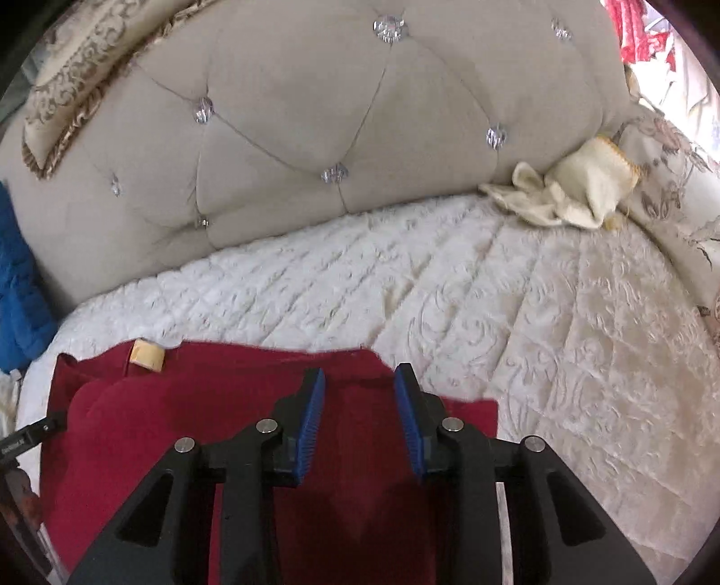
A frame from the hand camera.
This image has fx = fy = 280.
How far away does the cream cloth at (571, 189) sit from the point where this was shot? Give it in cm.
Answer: about 18.7 cm
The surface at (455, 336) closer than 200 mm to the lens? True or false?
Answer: true
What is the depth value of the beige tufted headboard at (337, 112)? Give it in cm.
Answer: about 17.5 cm
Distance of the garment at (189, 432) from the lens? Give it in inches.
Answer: about 4.6 in
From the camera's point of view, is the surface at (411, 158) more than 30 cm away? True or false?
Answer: false
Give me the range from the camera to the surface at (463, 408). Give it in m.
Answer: about 0.111 m
